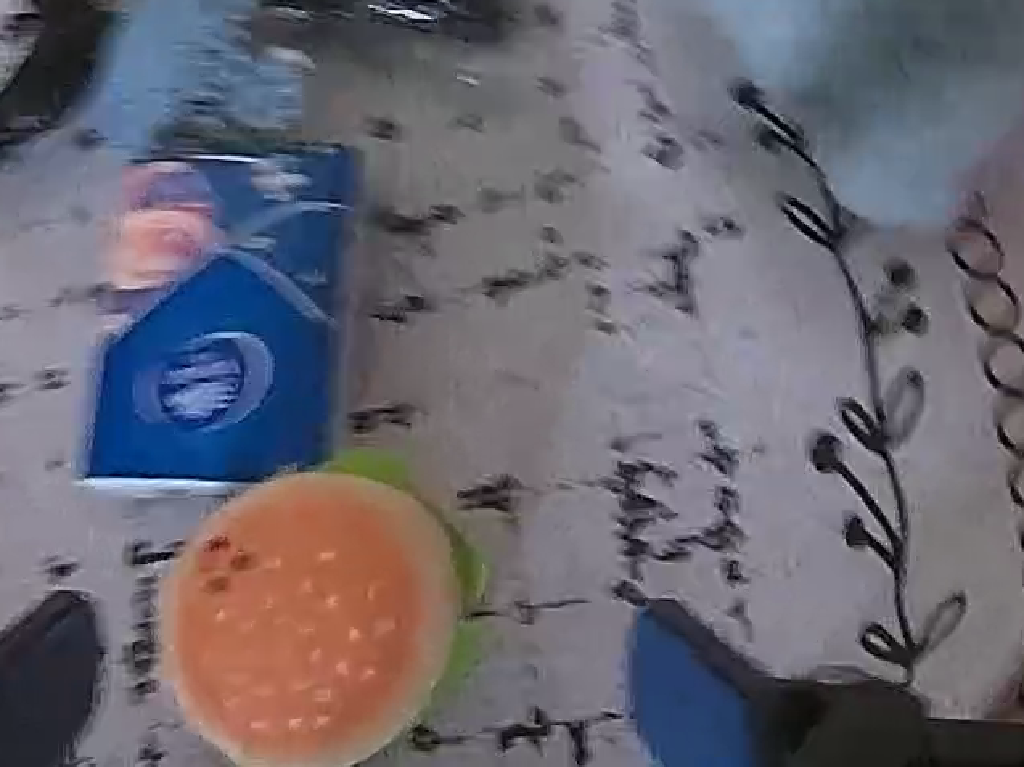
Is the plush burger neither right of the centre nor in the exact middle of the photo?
Yes.
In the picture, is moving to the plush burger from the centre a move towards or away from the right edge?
Away from.
